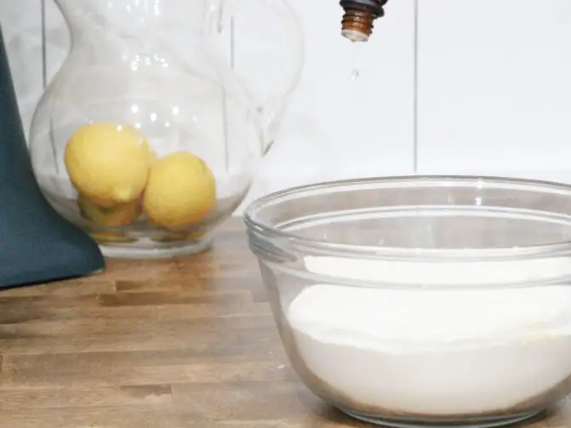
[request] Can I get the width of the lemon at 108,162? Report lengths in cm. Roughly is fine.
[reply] 6 centimeters
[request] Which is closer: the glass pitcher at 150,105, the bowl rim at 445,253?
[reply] the bowl rim
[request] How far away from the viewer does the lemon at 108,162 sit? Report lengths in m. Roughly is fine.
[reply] 1.34 meters
